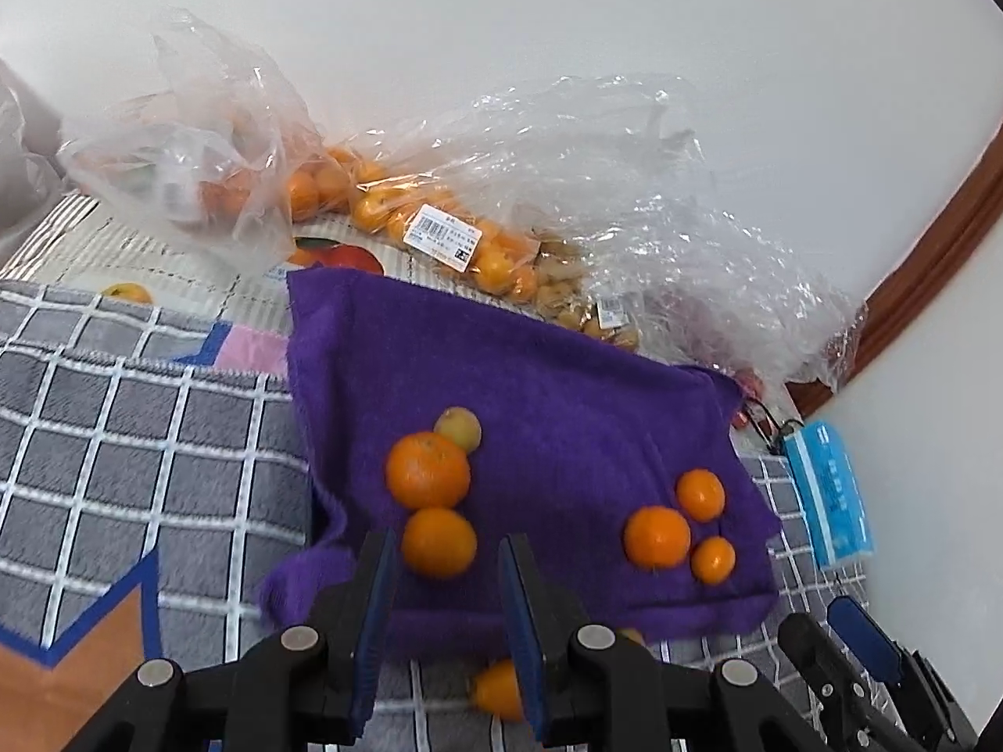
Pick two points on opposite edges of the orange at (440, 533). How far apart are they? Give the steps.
Actual span ≈ 3.2 cm
Opposite edges: (432, 577), (446, 508)
Apparent span = sqrt((446 - 432)^2 + (577 - 508)^2) = 70 px
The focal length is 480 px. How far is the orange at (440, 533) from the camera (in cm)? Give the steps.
Distance = focal length * actual span / apparent span = 480 * 3.2 / 70 = 21.9 cm
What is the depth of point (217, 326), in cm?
26.1
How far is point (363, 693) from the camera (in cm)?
7.2
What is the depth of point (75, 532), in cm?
16.8
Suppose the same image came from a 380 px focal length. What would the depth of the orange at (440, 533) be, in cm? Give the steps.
Distance = focal length * actual span / apparent span = 380 * 3.2 / 70 = 17.4 cm
